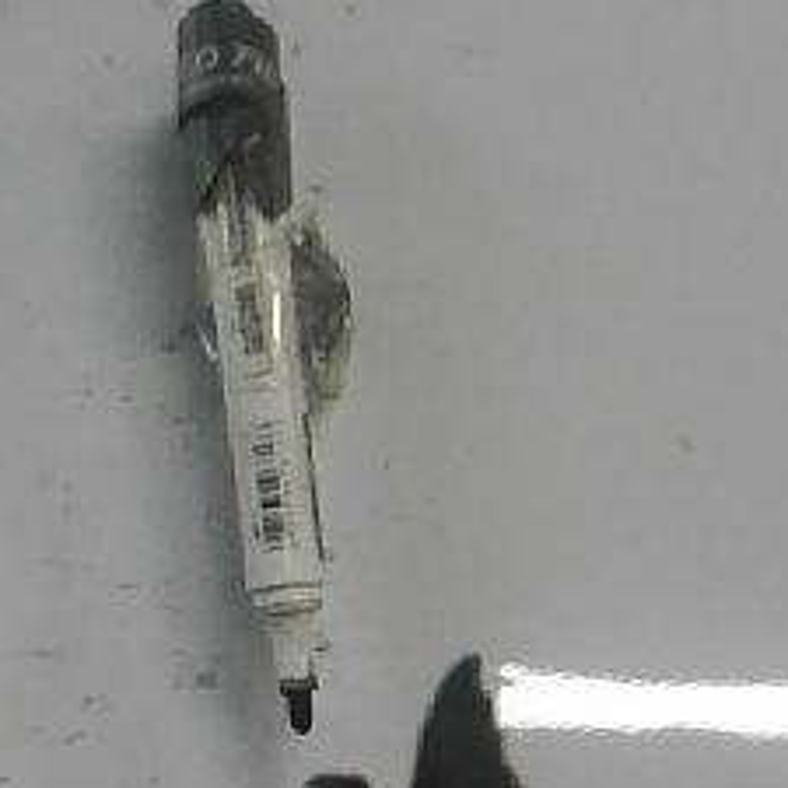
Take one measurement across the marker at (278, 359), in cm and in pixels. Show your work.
True span ~ 13.0 cm
Edges: (242, 5), (314, 701)
Apparent span = sqrt((314 - 242)**2 + (701 - 5)**2) = 700 px
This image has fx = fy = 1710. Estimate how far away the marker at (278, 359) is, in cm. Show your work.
Depth = focal length * true span / apparent span = 1710 * 13.0 / 700 = 31.8 cm
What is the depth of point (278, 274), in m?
0.317
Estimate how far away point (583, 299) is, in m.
0.343
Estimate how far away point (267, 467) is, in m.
0.310
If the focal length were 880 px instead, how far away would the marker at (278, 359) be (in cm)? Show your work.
Depth = focal length * true span / apparent span = 880 * 13.0 / 700 = 16.3 cm
